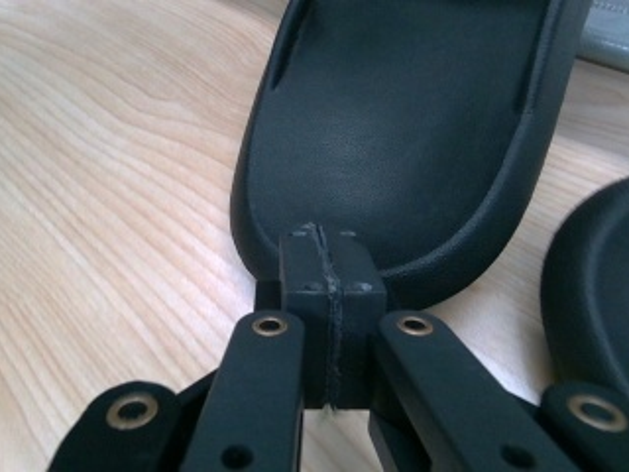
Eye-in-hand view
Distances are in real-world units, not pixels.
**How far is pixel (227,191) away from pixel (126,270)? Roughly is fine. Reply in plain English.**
Roughly 47 mm in a straight line.

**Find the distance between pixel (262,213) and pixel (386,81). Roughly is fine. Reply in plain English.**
Around 58 mm, point to point.

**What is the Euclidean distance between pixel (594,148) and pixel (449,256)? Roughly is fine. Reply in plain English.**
They're about 91 mm apart.

